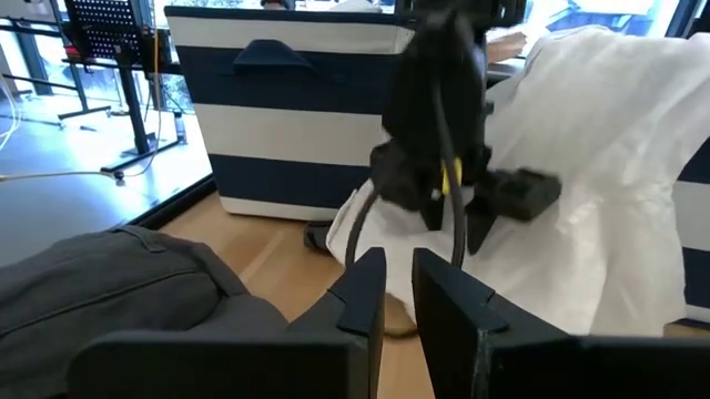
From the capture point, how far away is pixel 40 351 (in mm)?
196

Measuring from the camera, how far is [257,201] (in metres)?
0.47

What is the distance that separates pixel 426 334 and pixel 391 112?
165 mm

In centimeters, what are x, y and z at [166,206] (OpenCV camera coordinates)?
(-26.2, 0.5, 49.0)

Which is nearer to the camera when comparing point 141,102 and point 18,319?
point 18,319

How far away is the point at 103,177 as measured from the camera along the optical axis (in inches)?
98.00

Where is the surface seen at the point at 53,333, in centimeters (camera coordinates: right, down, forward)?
(-17.5, 7.5, 20.4)

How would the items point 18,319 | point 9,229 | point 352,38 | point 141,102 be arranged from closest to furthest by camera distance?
point 18,319 < point 352,38 < point 9,229 < point 141,102

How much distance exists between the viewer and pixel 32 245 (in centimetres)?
176.7

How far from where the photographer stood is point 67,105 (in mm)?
3588

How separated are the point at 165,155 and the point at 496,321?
3.31 m

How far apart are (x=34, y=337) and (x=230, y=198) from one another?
0.29 meters

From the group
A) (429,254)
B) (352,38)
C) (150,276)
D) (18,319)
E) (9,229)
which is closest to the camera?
(429,254)

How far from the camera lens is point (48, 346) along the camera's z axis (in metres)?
0.20

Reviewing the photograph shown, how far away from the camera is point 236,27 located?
0.34 metres

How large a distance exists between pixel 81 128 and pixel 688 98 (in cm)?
428.2

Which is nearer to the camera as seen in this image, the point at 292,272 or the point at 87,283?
the point at 87,283

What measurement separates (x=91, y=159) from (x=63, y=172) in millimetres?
260

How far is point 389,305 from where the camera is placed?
1.235ft

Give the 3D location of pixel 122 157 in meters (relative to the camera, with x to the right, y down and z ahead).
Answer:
(-1.856, -0.355, 2.803)

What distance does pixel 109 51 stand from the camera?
212.7 cm

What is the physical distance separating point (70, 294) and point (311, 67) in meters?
0.26

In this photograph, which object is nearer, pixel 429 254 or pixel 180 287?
pixel 429 254
